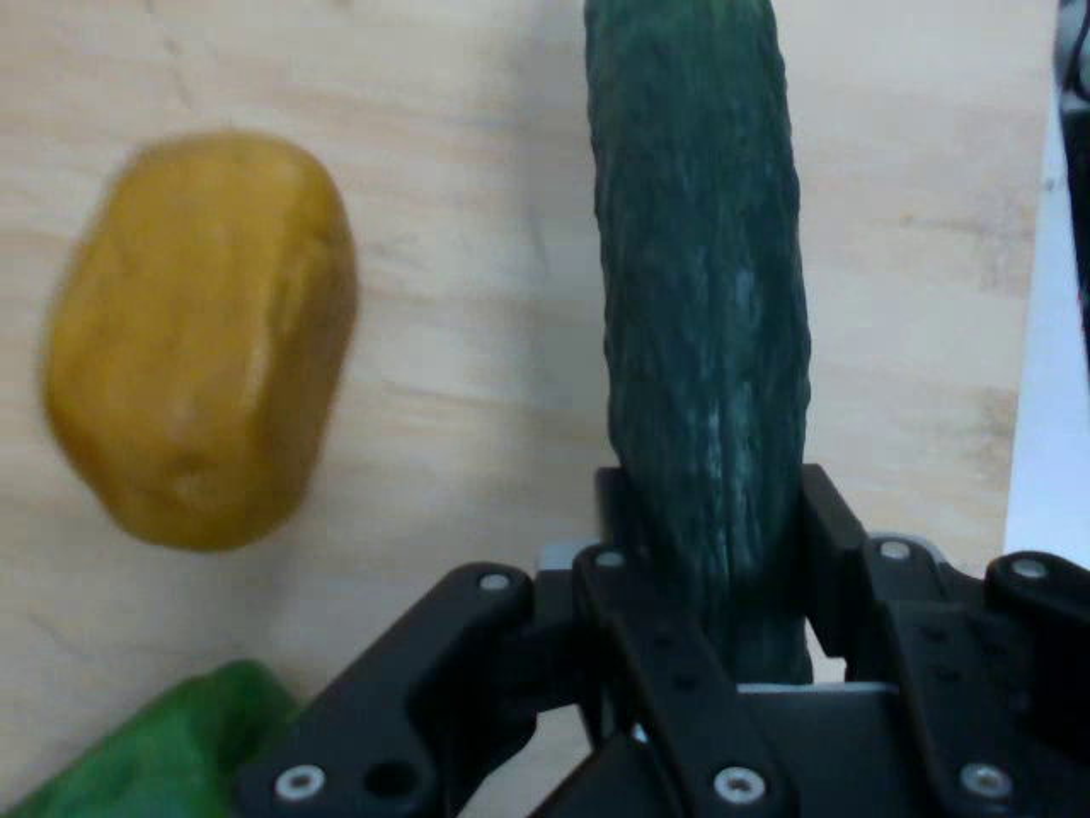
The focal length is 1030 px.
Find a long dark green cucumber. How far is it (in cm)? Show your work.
Pixel: (697, 307)
Endpoints: (604, 347), (810, 334)
Size in the image = sqrt((810 - 604)^2 + (347 - 334)^2) = 206 px
Actual size ≈ 3.5 cm
Depth = focal length * actual size / size in the image = 1030 * 3.5 / 206 = 17.5 cm
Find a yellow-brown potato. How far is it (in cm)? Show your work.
Pixel: (201, 338)
Endpoints: (139, 536), (255, 133)
Size in the image = sqrt((255 - 139)^2 + (536 - 133)^2) = 419 px
Actual size ≈ 8.4 cm
Depth = focal length * actual size / size in the image = 1030 * 8.4 / 419 = 20.6 cm
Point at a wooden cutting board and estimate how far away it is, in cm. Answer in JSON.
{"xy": [460, 443], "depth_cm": 23.2}
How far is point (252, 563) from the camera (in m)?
0.227
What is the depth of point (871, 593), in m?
0.136
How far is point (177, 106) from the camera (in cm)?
24.5
